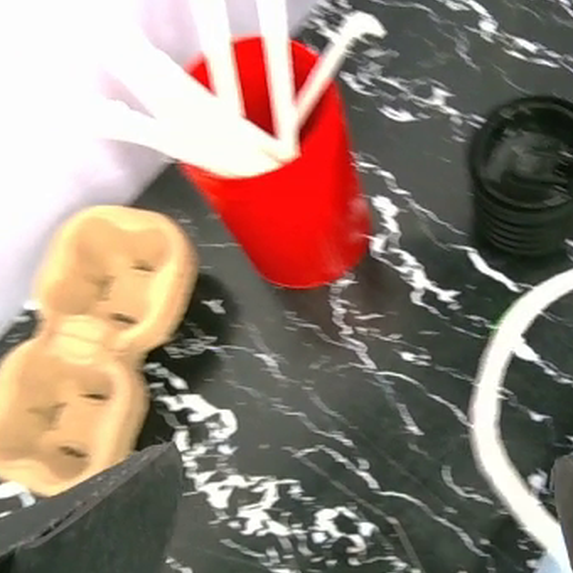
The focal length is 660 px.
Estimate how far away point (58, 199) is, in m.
0.51
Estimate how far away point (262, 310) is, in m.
0.53
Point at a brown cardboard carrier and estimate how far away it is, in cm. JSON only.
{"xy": [59, 417], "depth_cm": 49.4}
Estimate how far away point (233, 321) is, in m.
0.53
